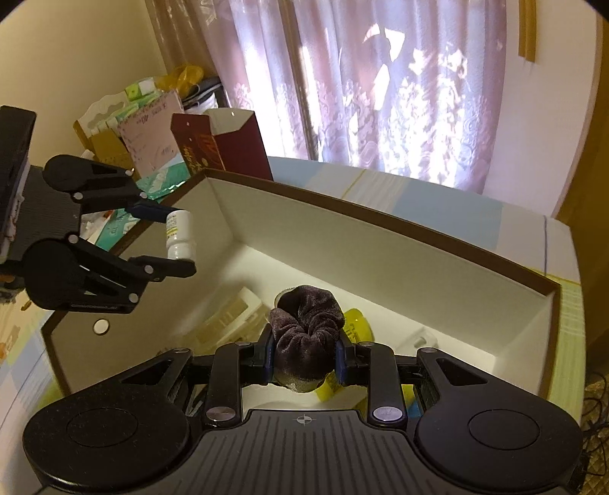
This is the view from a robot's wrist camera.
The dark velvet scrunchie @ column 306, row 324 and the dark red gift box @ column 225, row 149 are 24 centimetres apart.
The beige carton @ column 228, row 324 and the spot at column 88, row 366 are 16 centimetres apart.
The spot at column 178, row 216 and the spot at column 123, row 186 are 6 centimetres apart.
